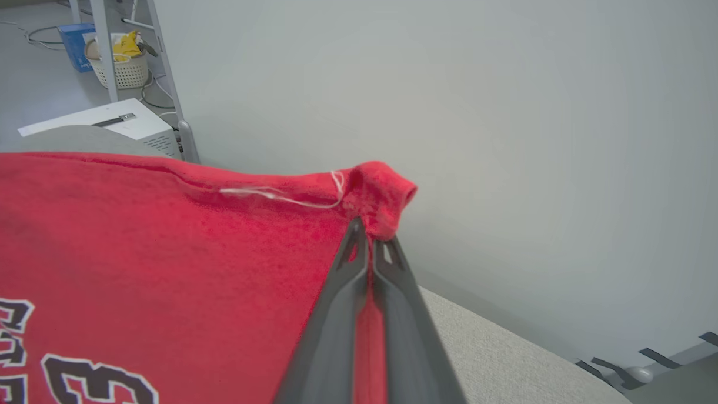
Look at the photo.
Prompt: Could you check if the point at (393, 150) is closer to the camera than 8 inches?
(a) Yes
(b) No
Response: b

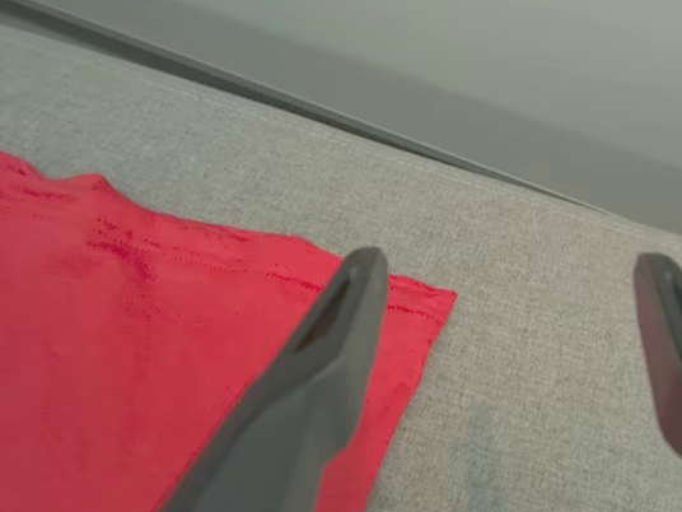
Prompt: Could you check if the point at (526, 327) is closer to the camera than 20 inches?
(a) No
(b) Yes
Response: b

